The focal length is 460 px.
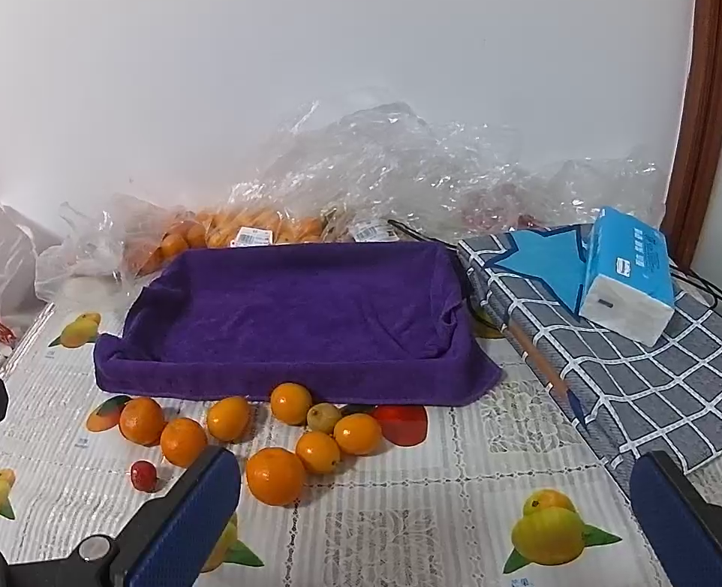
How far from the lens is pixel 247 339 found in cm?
46.3

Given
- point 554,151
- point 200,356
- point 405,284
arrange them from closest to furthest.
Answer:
point 200,356 < point 405,284 < point 554,151

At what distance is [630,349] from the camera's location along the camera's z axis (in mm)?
386

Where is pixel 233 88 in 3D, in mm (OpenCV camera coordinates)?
(-189, -289, 595)

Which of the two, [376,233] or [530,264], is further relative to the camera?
[376,233]

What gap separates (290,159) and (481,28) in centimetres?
31.9

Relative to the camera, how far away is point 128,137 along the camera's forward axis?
2.081ft

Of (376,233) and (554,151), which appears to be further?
(554,151)

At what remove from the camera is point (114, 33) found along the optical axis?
544 mm

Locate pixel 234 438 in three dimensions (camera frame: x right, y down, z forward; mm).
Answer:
(-106, 116, 354)

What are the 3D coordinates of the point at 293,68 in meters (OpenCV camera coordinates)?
(-0.102, -0.307, 0.579)

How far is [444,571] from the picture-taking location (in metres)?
0.254

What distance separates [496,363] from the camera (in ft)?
1.347

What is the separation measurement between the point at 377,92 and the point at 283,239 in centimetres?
23.6

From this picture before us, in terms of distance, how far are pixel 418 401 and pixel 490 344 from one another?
10.7 centimetres

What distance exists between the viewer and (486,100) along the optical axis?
1.916ft

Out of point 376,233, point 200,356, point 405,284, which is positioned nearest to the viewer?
point 200,356

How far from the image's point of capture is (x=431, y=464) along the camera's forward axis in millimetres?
329

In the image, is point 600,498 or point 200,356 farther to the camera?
point 200,356

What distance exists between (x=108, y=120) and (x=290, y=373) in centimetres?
54.2

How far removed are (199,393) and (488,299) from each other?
294mm

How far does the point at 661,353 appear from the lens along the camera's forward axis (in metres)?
0.380

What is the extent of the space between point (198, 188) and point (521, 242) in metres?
0.480
